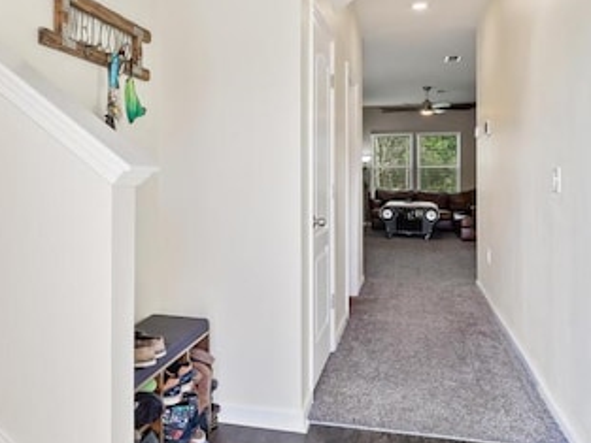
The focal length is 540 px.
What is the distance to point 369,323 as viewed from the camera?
4.42 m

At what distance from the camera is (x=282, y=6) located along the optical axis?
7.86ft

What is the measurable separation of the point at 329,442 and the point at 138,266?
3.74ft

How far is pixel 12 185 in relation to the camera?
1.39 meters

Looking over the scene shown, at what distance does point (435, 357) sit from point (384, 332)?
0.58 meters

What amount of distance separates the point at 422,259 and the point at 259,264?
210 inches

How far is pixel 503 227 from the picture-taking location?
13.8ft

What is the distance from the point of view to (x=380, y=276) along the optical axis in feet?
21.0

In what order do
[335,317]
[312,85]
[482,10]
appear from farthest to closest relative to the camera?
[482,10]
[335,317]
[312,85]

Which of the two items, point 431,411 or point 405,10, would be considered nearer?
point 431,411

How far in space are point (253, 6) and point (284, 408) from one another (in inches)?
73.4

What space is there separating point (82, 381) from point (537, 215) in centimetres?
254

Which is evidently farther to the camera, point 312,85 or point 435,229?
point 435,229

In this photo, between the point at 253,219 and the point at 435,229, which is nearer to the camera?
the point at 253,219

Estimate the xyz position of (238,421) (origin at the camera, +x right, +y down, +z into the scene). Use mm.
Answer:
(-276, 920, 2657)

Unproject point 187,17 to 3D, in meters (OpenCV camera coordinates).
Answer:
(-0.53, -0.99, 2.51)

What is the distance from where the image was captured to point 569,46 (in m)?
2.36

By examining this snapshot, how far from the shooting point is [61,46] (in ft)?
6.16

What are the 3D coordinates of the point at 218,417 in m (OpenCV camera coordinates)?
(-0.37, 0.91, 2.66)

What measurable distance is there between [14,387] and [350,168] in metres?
3.94

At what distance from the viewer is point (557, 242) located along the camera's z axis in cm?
268

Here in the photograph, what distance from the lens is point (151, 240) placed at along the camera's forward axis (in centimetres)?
258

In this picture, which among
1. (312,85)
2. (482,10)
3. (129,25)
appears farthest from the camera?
(482,10)
